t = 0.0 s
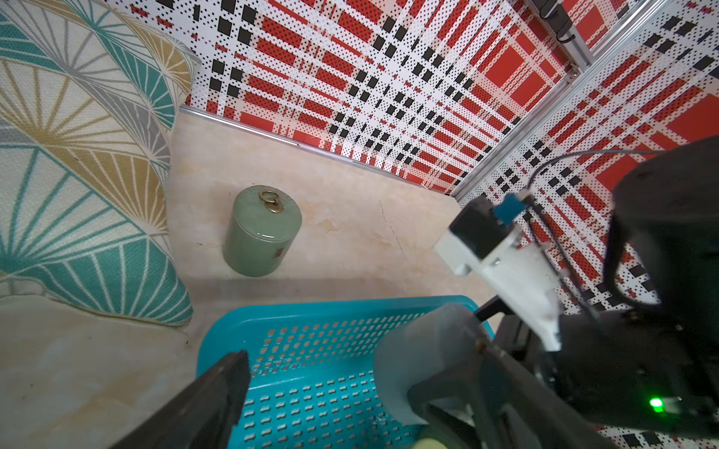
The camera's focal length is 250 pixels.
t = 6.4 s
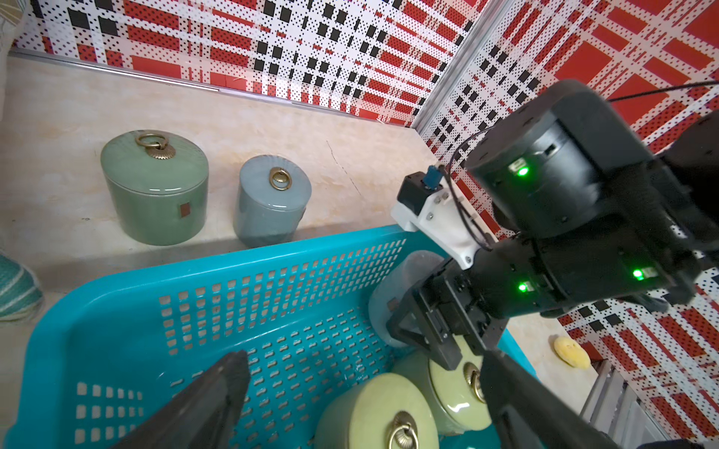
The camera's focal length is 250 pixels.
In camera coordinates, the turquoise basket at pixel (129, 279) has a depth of 15.7 cm.
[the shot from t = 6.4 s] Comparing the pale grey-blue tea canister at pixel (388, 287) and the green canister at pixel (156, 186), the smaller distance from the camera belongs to the green canister.
